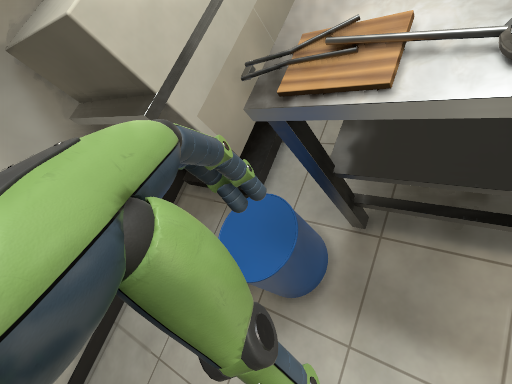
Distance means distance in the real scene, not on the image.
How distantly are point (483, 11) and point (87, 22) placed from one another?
0.992 metres

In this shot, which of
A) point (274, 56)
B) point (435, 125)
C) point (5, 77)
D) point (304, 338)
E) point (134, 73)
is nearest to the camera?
point (274, 56)

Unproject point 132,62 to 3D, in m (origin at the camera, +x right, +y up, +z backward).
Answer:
(-0.414, 0.435, -1.042)

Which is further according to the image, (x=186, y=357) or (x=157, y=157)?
(x=186, y=357)

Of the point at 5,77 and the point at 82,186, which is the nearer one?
the point at 82,186

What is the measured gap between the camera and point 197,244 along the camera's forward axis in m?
0.084

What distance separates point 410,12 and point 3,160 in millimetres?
1674

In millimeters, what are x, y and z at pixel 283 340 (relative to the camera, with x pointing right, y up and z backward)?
(117, -633, -1323)

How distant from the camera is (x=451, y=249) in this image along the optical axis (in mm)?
1148

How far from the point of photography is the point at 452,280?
1103 mm

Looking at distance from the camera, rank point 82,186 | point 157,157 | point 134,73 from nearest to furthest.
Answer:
point 82,186 < point 157,157 < point 134,73

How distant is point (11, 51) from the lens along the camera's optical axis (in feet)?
4.206

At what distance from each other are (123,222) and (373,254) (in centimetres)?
134.2

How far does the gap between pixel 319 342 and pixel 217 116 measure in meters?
1.033

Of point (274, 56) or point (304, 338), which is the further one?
point (304, 338)

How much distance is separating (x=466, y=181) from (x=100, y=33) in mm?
1131

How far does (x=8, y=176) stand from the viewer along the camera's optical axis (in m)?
0.066

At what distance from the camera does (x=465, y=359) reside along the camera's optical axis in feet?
3.251

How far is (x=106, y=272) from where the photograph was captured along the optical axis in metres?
0.065

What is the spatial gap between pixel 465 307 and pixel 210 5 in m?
1.467

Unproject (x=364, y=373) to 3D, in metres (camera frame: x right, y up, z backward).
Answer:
(0.390, -0.653, -1.117)

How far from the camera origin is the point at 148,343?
1.704 meters

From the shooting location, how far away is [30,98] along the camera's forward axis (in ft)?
4.794
